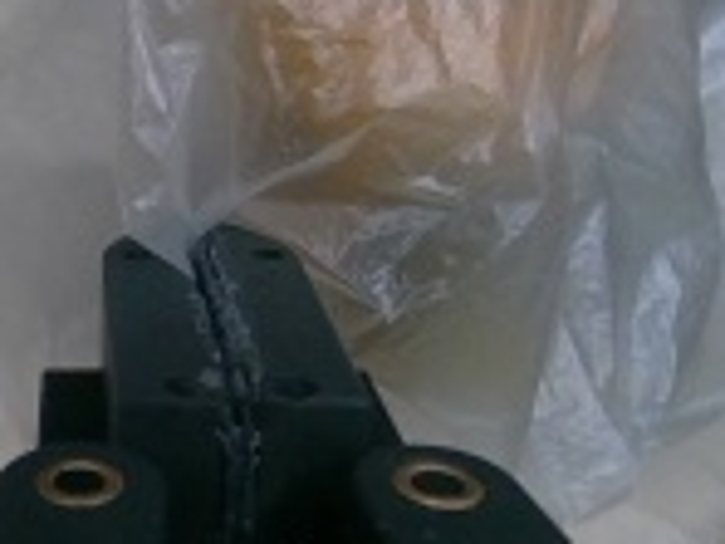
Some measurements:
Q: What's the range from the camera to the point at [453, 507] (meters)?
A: roughly 0.074 metres
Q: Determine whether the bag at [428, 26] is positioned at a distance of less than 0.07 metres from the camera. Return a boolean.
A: false
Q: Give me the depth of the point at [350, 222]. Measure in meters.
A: roughly 0.148 metres
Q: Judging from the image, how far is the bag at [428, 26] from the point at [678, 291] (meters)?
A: roughly 0.065 metres
